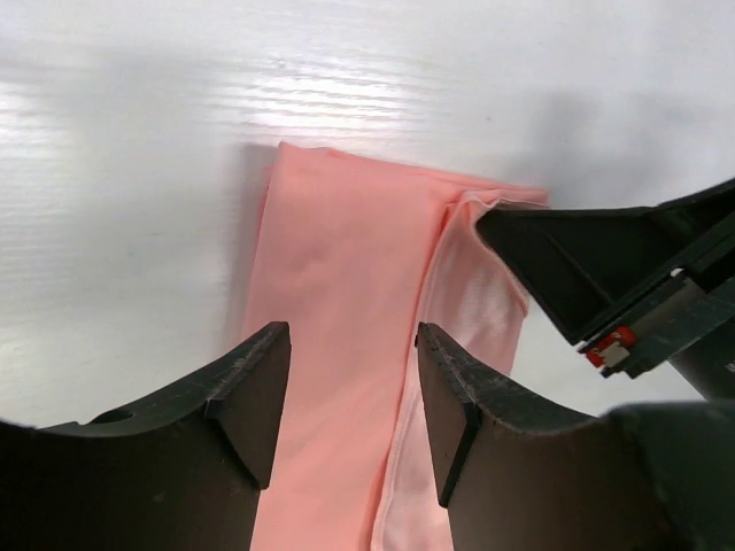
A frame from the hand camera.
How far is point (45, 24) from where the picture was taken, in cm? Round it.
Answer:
14 cm.
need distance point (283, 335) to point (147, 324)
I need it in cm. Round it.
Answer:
7 cm.
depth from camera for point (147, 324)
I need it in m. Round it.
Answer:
0.18 m.
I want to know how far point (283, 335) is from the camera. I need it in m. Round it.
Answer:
0.14 m.
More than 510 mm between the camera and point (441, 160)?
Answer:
No.
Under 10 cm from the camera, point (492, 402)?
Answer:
Yes.
